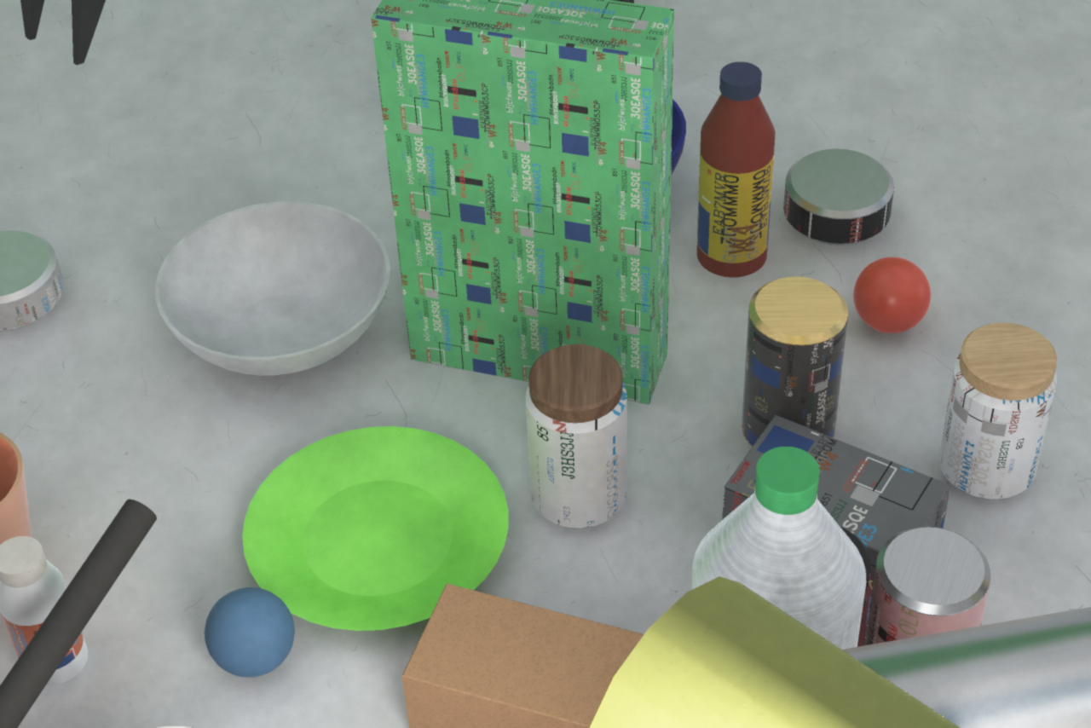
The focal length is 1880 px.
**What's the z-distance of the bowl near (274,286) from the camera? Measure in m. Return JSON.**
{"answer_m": 1.46}

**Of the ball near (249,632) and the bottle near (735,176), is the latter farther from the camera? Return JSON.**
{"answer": true}

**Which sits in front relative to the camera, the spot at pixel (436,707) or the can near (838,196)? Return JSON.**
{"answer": "spot at pixel (436,707)"}

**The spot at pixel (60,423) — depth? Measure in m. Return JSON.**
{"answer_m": 1.37}

